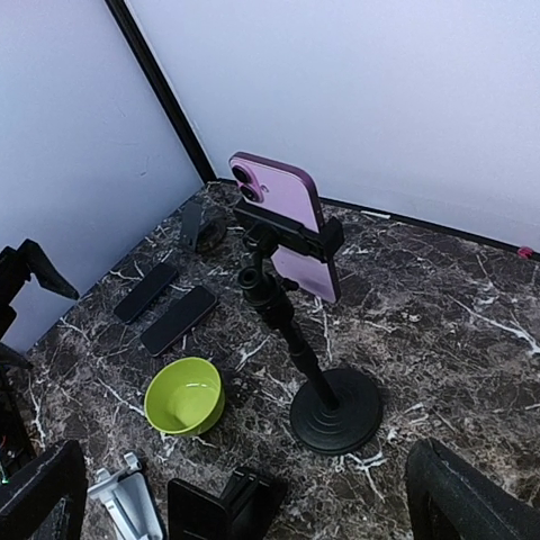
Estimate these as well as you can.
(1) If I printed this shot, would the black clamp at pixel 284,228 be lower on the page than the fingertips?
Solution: No.
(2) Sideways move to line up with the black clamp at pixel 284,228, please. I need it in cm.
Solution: Right by 2.6 cm.
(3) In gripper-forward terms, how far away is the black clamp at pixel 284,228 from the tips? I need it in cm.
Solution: Roughly 19.5 cm.
